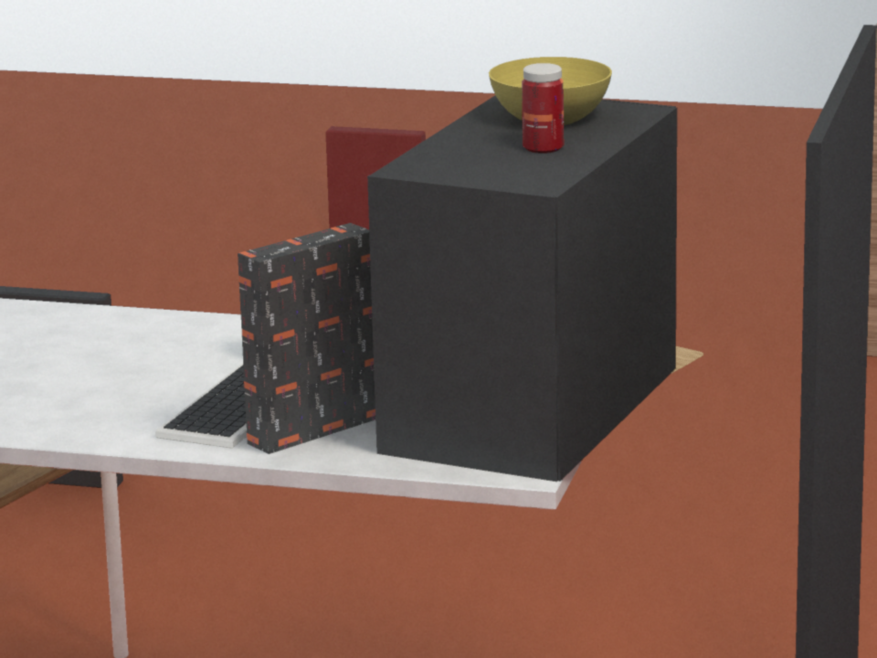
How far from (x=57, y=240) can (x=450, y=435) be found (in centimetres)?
384.8

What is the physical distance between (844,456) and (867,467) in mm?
1917

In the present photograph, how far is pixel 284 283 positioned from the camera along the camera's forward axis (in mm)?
4216

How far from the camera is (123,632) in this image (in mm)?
5477

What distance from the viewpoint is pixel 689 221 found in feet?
25.95

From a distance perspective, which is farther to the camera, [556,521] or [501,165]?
[556,521]

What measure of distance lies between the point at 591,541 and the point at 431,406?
179.7cm

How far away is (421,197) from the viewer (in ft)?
13.45

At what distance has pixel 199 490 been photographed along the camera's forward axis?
624.2cm

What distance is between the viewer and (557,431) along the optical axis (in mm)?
4135

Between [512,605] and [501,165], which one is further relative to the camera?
[512,605]

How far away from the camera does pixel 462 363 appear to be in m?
4.16

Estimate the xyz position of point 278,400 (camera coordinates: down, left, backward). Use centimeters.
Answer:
(10.6, 23.8, -426.6)

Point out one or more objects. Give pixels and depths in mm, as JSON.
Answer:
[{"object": "jar", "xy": [543, 108], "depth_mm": 4182}]

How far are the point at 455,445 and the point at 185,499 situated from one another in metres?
2.08

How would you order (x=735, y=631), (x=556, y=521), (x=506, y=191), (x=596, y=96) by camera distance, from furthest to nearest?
(x=556, y=521) → (x=735, y=631) → (x=596, y=96) → (x=506, y=191)

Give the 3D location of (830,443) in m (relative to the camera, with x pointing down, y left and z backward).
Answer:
(0.167, -0.572, -4.191)

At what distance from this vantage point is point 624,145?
4.24 meters
